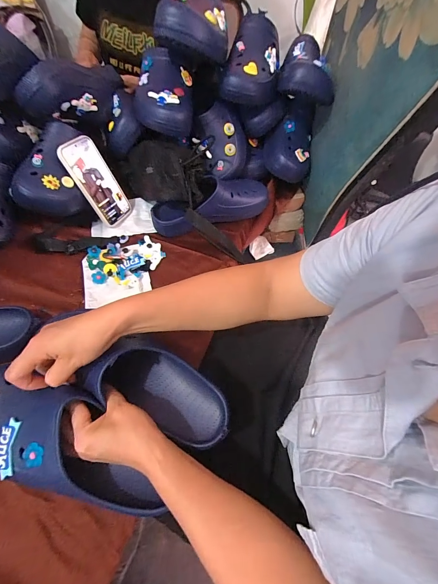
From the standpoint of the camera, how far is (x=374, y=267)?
25.3cm

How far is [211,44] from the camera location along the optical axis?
0.511 m

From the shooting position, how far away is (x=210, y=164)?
2.164 ft

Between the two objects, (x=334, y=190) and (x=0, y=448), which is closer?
(x=0, y=448)

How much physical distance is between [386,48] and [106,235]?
1.945ft

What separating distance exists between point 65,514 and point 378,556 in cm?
34.4

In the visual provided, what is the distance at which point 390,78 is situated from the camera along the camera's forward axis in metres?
0.444

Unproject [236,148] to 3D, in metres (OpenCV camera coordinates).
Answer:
(0.039, -0.328, 0.641)

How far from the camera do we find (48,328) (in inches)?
12.58

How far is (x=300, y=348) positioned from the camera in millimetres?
509

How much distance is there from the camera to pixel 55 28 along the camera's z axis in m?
1.578

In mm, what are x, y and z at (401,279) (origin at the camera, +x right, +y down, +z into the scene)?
(149, -10, 230)

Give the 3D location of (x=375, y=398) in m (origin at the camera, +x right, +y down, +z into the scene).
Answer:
(0.130, 0.088, 0.234)

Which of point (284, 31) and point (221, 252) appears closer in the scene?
point (221, 252)

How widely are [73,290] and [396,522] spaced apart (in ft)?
1.762

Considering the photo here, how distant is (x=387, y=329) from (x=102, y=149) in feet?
2.233

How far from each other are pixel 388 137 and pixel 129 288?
0.519 meters

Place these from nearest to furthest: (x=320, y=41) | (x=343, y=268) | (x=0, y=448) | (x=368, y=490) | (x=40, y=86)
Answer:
(x=368, y=490) → (x=343, y=268) → (x=0, y=448) → (x=40, y=86) → (x=320, y=41)

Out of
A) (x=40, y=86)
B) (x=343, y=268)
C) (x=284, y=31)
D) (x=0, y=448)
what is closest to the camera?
(x=343, y=268)

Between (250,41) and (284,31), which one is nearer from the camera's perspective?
(250,41)

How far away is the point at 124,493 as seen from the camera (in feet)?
1.105

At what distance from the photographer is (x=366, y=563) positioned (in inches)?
7.38

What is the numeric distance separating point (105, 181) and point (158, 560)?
98.9 cm
